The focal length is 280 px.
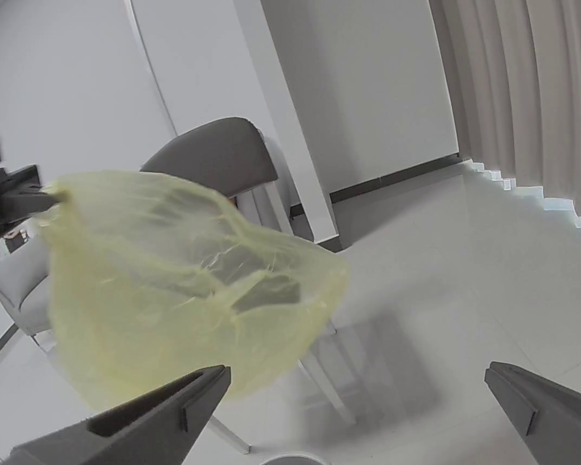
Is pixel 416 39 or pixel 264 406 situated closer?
pixel 264 406

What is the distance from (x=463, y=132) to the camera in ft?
5.76

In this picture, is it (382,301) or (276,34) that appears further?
(276,34)

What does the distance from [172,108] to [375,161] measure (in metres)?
1.55

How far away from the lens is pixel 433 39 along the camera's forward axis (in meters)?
1.59

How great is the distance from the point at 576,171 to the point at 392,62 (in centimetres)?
141.1

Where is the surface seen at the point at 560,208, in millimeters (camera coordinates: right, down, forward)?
(1321, -119, 976)

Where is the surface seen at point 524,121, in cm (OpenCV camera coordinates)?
(117.0, -58.5, 105.3)

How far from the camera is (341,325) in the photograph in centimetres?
102.5

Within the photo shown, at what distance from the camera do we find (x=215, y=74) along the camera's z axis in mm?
1802

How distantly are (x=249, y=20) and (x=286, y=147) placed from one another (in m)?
0.60

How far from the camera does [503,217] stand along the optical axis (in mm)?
1139

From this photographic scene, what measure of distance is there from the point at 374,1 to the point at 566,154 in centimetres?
159.3

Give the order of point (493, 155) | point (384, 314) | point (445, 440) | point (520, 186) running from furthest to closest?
point (493, 155) > point (520, 186) > point (384, 314) > point (445, 440)

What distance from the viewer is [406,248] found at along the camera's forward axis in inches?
50.21

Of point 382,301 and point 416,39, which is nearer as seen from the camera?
point 382,301

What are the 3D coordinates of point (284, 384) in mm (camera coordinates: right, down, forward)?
(-38, 506, 887)

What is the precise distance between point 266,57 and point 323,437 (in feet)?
4.69

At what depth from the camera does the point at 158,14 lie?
5.428 feet

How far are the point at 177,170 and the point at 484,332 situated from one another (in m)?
1.02

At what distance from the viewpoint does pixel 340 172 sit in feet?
6.78

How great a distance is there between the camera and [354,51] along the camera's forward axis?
66.81 inches

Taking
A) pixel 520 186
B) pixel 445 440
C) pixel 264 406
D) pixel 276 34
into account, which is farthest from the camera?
pixel 276 34
